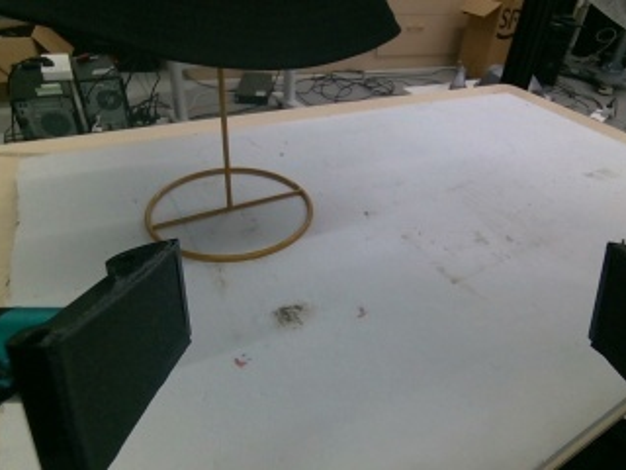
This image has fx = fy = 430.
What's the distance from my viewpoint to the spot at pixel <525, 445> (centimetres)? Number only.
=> 24.6
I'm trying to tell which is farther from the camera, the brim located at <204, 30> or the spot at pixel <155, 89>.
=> spot at pixel <155, 89>
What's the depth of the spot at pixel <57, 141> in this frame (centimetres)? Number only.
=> 57.8
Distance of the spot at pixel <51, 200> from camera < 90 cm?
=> Yes.
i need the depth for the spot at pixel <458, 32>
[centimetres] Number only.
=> 307.2
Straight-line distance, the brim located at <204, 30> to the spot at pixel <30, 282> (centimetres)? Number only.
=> 24.5
